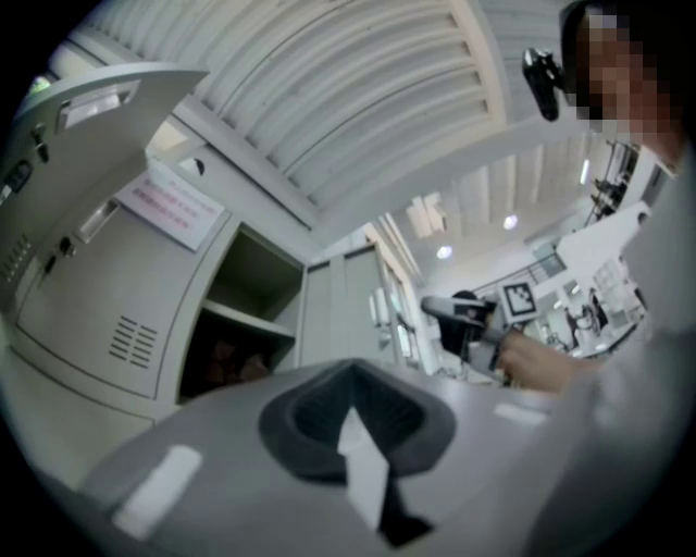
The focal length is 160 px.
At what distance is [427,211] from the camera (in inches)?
167.57

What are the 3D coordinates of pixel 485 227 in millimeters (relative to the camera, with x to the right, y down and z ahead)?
(4733, -1808, 4592)

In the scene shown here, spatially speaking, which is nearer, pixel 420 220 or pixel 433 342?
pixel 420 220

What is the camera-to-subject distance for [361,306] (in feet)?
1.294

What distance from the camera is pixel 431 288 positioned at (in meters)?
6.211

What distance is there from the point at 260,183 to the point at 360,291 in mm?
1224

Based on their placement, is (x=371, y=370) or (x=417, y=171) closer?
(x=371, y=370)

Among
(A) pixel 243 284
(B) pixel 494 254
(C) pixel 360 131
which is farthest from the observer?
(B) pixel 494 254

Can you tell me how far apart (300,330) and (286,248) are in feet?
0.836

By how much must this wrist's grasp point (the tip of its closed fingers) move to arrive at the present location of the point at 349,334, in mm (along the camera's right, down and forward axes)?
(-8, 73, 255)

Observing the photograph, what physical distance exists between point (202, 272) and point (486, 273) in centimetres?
723.4

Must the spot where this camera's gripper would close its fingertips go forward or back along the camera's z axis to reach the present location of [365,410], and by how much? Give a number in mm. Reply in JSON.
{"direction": "back", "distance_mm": 20}

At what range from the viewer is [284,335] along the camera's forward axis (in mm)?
442

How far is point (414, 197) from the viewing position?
3.905ft

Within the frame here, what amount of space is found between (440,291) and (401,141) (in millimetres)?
6015

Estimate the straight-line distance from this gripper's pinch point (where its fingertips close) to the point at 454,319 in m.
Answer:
0.204

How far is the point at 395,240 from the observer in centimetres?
469.4

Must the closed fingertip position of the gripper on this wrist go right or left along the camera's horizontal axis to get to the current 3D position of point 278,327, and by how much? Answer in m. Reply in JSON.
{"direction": "left", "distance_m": 0.204}

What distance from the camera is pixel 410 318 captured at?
5271 millimetres

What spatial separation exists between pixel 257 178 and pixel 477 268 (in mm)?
7074

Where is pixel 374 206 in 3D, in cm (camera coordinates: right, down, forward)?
(20.5, -59.9, 125.5)

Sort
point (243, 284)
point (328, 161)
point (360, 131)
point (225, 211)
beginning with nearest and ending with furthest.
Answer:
point (225, 211), point (243, 284), point (360, 131), point (328, 161)

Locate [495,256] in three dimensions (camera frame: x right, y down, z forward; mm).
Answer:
(5577, -904, 5011)

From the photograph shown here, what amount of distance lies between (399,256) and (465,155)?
4458 mm

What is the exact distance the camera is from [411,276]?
20.286 ft

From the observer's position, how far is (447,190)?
146.36 inches
